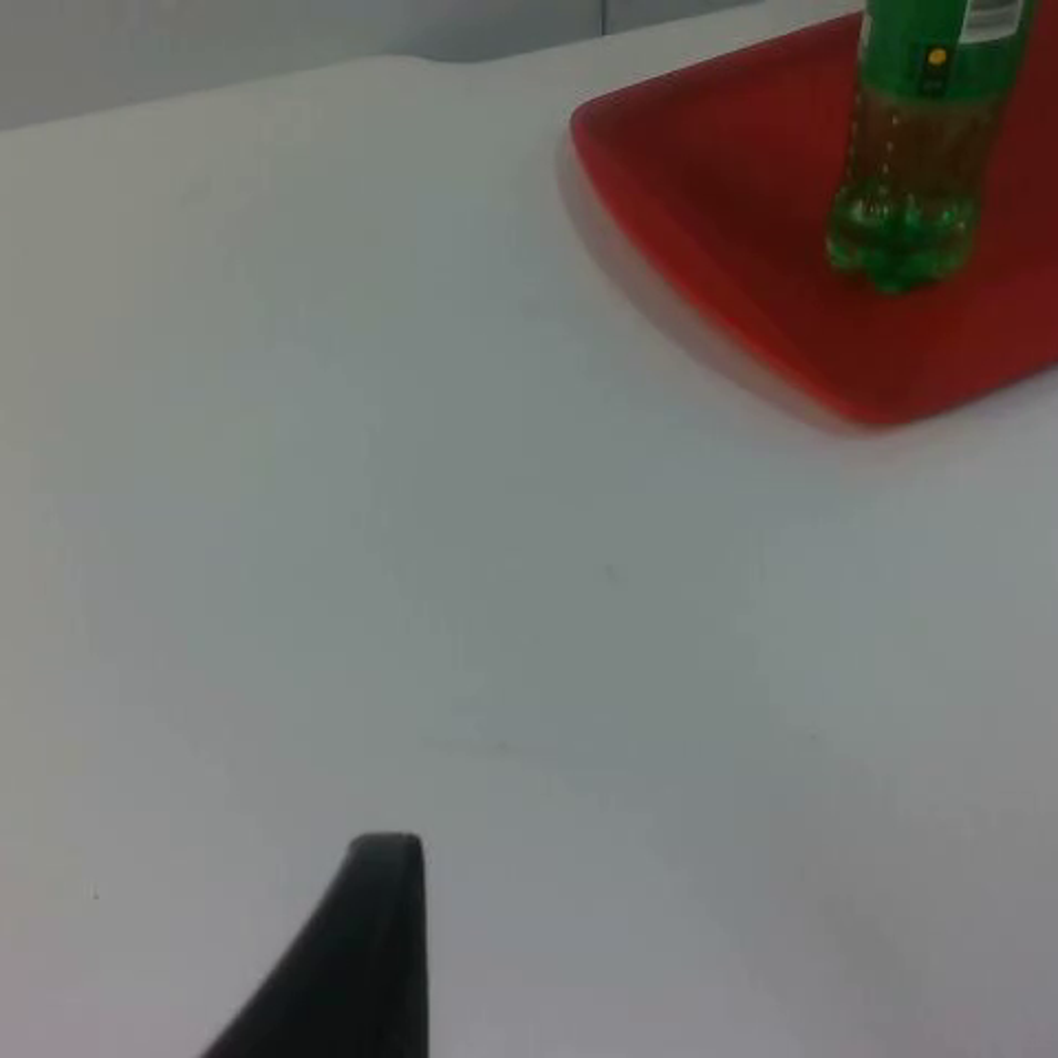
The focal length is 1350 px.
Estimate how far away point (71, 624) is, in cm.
49.7
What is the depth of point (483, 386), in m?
0.57
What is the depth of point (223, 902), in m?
0.42
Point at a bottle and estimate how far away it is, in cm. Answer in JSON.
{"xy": [940, 60], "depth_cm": 49.5}
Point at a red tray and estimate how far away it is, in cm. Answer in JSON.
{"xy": [713, 159], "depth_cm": 65.3}
